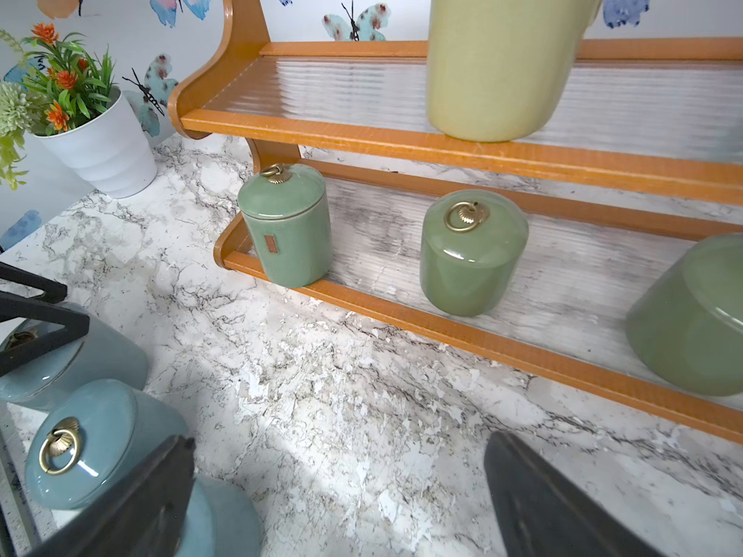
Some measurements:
How far should I advance the hand so its fingertips are level with the sage canister at (504, 47), in m? Answer: ~0.116 m
Would lining up on the sage canister at (504, 47) mean heading right? Return a boolean. Answer: True
how far to strafe and how far to raise or lower to aim at the green canister at (473, 223)
Use m. Answer: Right by 0.098 m; up by 0.021 m
Does reaching the blue-grey canister at (102, 354) mean moving the hand left or right? Answer: Left
